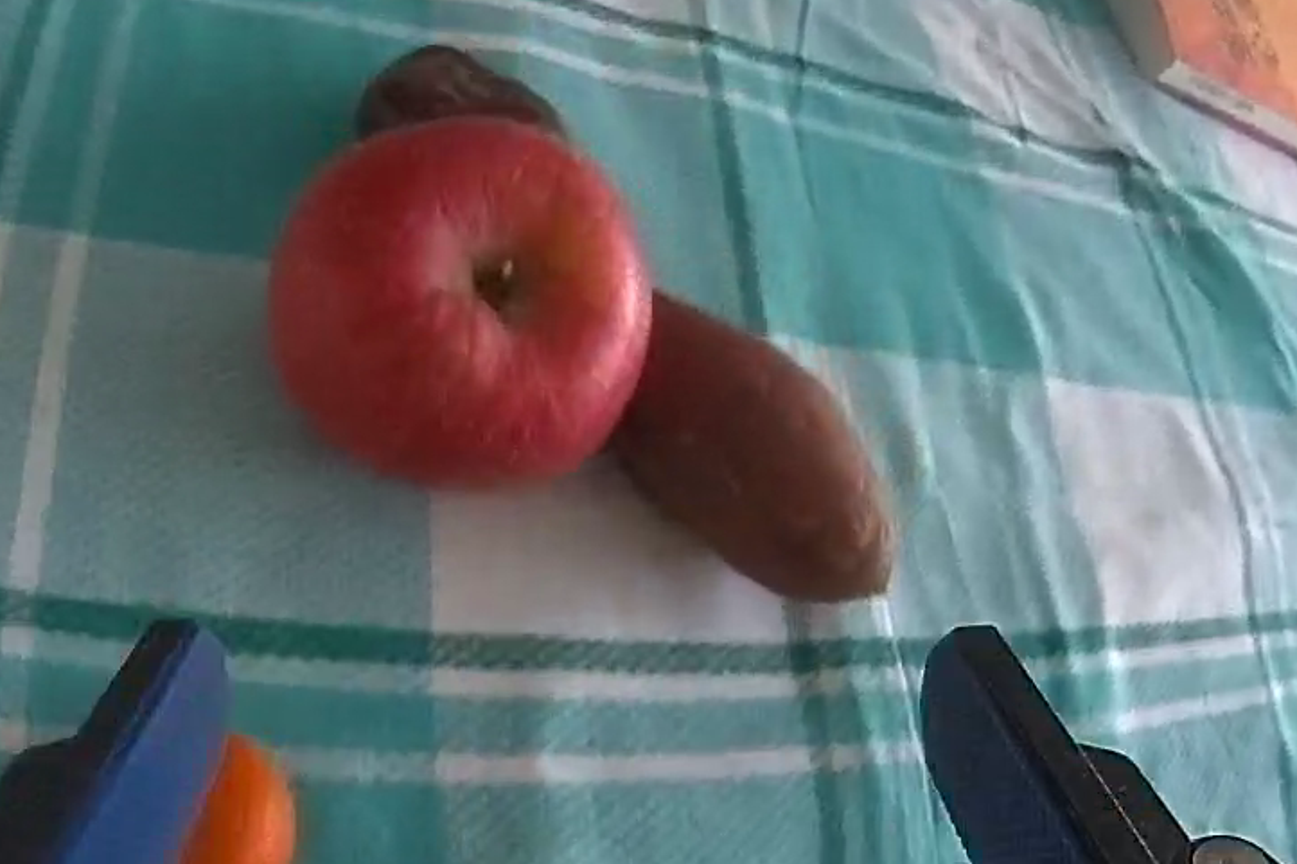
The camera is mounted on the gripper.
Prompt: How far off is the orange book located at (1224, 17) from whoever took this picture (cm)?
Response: Depth: 42.5 cm.

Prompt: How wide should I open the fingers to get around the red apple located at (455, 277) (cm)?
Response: Probably around 6.3 cm.

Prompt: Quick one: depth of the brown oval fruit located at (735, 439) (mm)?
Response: That's 208 mm.

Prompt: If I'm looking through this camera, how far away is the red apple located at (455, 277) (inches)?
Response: Estimated at 6.8 in.

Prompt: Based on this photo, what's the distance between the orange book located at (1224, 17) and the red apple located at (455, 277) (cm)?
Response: Approximately 42.7 cm.

